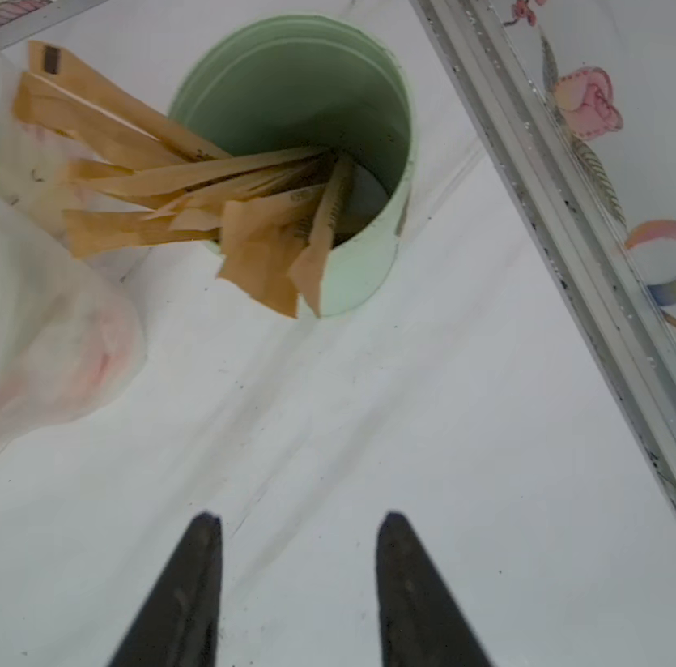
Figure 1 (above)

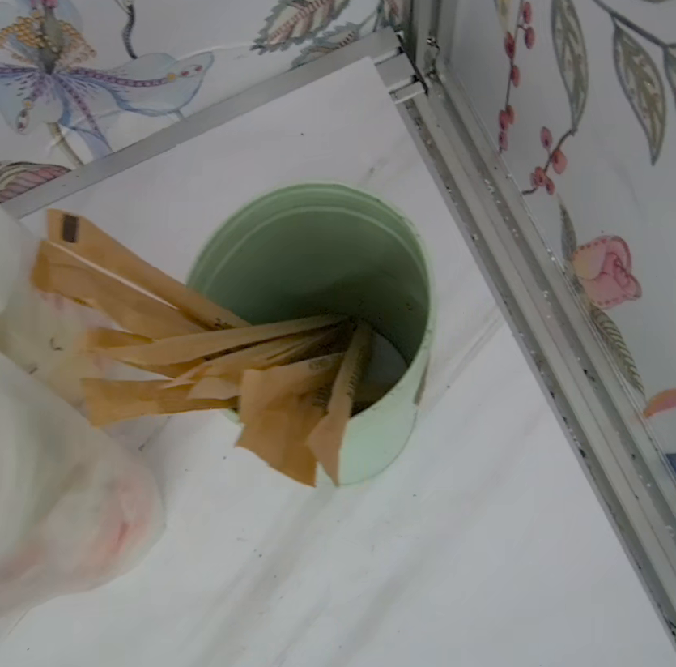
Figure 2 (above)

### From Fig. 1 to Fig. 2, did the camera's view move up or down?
up

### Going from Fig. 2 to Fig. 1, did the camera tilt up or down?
down

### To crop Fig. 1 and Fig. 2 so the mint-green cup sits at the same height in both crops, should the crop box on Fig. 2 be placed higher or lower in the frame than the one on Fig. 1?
lower

